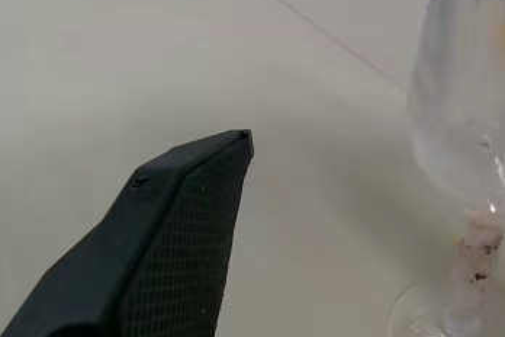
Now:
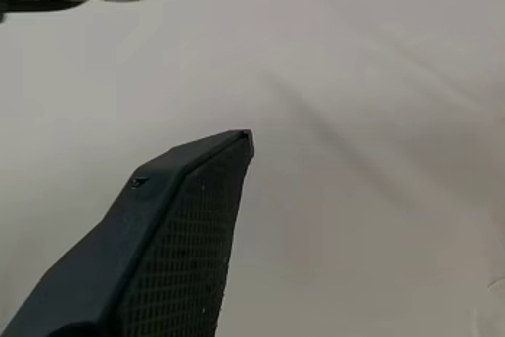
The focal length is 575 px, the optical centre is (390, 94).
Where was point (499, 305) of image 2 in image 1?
[418, 308]
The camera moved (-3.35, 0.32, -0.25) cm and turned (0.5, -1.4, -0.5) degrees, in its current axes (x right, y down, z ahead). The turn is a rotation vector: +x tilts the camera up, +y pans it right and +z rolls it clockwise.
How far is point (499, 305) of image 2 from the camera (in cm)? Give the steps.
Match in image 1: (418, 308)
Lens distortion: small
Without the rotation = (418, 308) rotated by (-0.5, 1.4, 0.5) degrees = (430, 314)
Disparity in x = 430 - 499 = -69 px
Pixels from centre = 430 - 390 = 40 px
Depth = (focal length * move right - pixels from centre * move ahead) / disparity = (575 * (-3.35) - 40 * (-0.25)) / (-69) = (-1926.25 - (-10)) / (-69) = -1916.25 / (-69) = 27.8 cm
